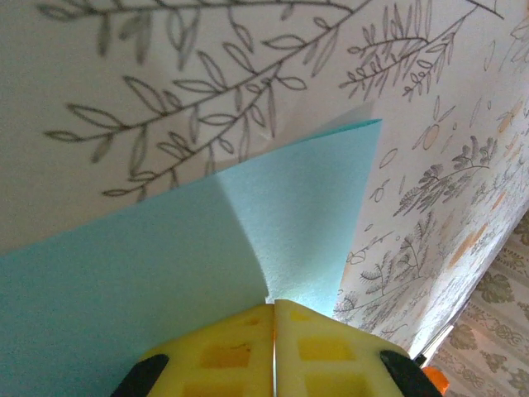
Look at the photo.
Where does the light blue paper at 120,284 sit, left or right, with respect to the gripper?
left

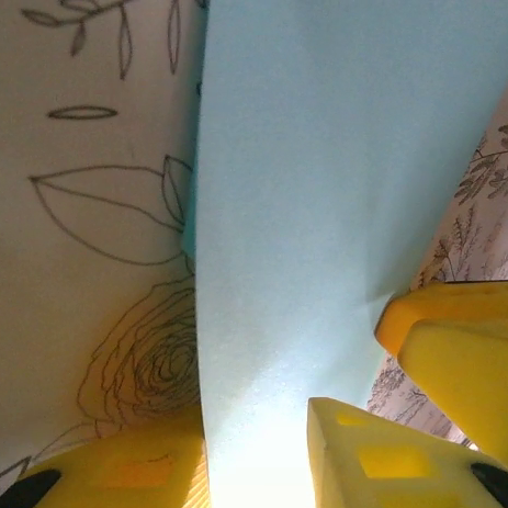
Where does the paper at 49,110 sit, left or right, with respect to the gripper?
left

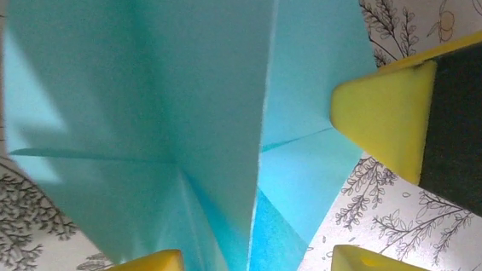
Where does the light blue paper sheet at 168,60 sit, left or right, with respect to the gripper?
left

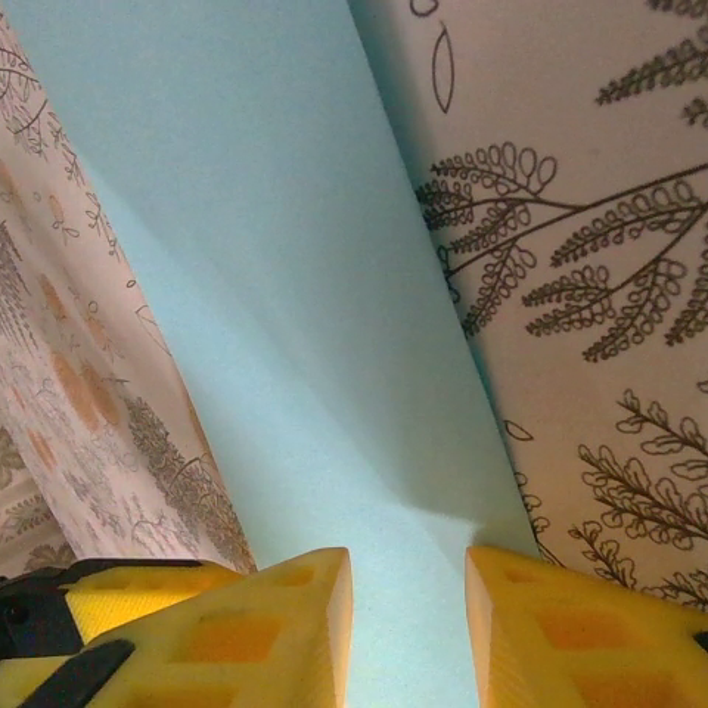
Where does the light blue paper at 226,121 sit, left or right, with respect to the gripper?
left

